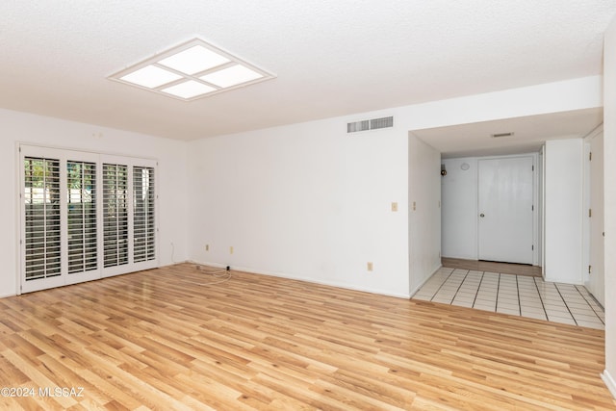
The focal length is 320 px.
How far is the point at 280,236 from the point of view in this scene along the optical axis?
17.3ft

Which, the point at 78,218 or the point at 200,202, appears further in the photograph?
the point at 200,202

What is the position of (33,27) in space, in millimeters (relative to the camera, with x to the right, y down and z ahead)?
(-1894, -1228, 2182)

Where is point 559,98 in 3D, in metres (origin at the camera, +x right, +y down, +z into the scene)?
(2.56, -1.09, 3.22)

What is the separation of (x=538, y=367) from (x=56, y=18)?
4219 millimetres

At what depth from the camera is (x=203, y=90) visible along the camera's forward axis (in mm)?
3461

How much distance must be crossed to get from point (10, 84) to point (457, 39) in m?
4.27

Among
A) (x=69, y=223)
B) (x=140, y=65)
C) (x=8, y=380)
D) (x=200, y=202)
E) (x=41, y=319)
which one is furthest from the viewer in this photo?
(x=200, y=202)

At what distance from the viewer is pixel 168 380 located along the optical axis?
224cm

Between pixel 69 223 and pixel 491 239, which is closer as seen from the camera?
pixel 69 223

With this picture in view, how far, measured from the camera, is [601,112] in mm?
3248

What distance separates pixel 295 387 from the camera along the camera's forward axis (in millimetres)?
2166

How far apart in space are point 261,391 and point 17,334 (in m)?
2.61

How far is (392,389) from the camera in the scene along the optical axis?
2.14 meters

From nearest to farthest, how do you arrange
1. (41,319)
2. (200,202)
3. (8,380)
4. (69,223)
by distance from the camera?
(8,380), (41,319), (69,223), (200,202)

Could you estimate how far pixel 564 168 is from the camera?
15.4 feet

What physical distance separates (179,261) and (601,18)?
6709 millimetres

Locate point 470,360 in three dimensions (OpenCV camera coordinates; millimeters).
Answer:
(1287, 1230, 2512)

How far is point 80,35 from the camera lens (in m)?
2.29

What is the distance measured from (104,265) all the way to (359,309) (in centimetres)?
424

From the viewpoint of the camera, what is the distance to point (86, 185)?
4980 millimetres

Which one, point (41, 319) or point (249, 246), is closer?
point (41, 319)

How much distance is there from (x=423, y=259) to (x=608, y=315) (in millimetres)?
2696
